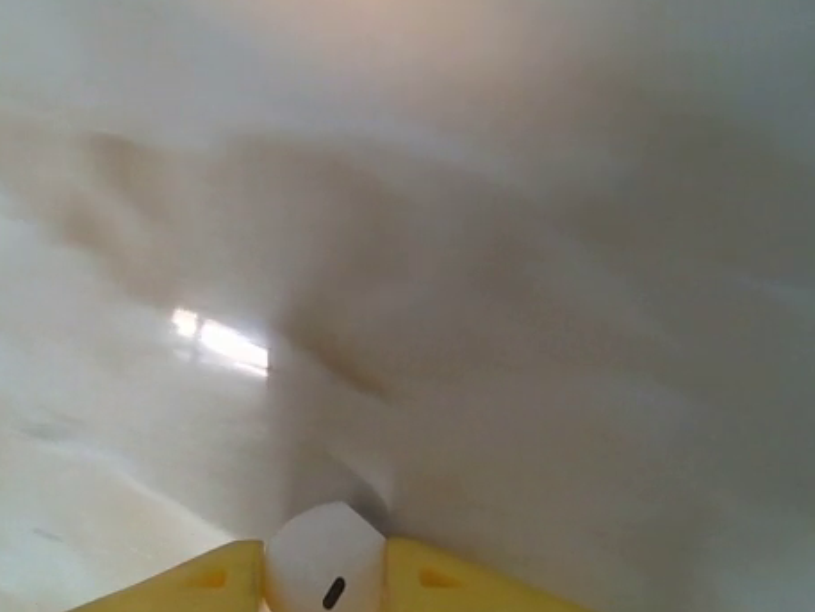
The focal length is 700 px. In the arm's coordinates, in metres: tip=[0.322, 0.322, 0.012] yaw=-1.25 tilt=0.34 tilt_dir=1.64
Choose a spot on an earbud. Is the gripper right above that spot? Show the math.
Earbud: at (325, 555)
Spot straight below the gripper: (327, 577)
Offset right in the picture ≈ 0.002 m
Offset up in the picture ≈ 0.009 m
Picture right, in the arm's axes = (cos(yaw), sin(yaw)) = (cos(-1.25), sin(-1.25)) = (0.315, -0.949)
Picture up, in the arm's axes = (-sin(yaw), cos(yaw)) = (0.949, 0.315)
Move = offset right × picture right + offset up × picture up = 0.002 × (0.315, -0.949) + 0.009 × (0.949, 0.315) = (0.009, 0.001) m
Goal = tip + move = (0.322, 0.322) + (0.009, 0.001) = (0.331, 0.323) m
Distance to move = √(0.009² + 0.001²) = 0.009 m
Lined up (within 0.02 m)? 0.009 < 0.02, so yes
